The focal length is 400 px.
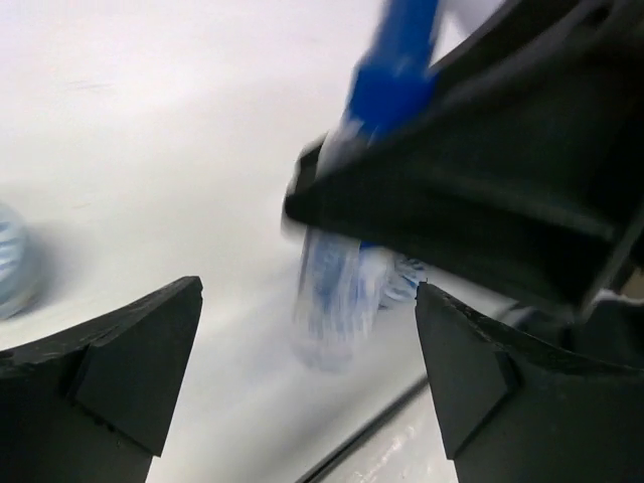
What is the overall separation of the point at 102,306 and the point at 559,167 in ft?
1.010

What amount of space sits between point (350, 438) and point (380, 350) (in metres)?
0.084

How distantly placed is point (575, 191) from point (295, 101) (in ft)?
1.235

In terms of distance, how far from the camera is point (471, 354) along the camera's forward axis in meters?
0.092

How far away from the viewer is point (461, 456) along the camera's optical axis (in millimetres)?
99

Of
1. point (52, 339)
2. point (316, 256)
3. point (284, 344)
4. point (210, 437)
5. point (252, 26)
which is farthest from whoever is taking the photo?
point (252, 26)

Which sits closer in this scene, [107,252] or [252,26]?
[107,252]

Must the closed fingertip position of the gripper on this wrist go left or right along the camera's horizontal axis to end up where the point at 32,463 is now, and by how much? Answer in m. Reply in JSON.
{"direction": "left", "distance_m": 0.045}

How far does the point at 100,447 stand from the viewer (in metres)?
0.084

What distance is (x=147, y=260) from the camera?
31.9 centimetres

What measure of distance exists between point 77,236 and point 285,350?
19.0 centimetres

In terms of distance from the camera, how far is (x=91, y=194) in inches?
12.44

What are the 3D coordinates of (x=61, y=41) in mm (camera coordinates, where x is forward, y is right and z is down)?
(344, -229, -179)

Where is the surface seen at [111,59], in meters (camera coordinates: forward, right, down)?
(0.357, -0.193, -0.169)

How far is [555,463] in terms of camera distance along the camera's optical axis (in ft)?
0.209

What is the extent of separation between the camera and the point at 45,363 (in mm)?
68

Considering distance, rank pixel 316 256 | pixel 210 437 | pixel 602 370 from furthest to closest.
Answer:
pixel 210 437
pixel 316 256
pixel 602 370

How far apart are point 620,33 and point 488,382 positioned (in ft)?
0.237

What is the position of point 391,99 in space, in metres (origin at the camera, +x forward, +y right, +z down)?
(0.103, 0.018, -0.038)

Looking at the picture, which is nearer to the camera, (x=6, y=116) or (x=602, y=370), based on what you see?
(x=602, y=370)

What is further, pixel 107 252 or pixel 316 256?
pixel 107 252

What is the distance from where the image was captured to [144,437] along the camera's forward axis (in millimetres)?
104

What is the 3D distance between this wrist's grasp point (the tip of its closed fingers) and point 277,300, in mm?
211

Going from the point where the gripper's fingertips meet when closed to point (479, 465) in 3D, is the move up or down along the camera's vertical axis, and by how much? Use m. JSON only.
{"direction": "down", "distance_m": 0.033}

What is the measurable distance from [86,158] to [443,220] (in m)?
0.322

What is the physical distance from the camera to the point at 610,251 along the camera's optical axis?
0.090m

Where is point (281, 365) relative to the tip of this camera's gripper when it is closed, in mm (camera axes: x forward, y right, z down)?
(189, -29, 87)
